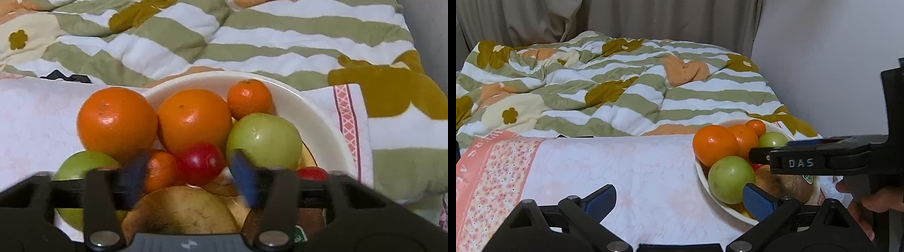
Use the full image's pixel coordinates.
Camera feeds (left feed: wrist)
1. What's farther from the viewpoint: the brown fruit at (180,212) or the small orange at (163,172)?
As for the brown fruit at (180,212) and the small orange at (163,172), the farther away is the small orange.
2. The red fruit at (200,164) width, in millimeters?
A gripper closing on the red fruit at (200,164) needs an opening of about 34mm.
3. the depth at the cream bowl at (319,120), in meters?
The estimated depth of the cream bowl at (319,120) from the camera is 0.210m.
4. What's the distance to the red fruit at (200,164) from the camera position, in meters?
Looking through the camera, the red fruit at (200,164) is about 0.194m away.
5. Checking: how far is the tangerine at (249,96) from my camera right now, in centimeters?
The camera sees the tangerine at (249,96) at a depth of 22.1cm.
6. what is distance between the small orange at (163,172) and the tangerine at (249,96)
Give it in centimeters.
The segment joining the small orange at (163,172) and the tangerine at (249,96) has a length of 8.6cm.
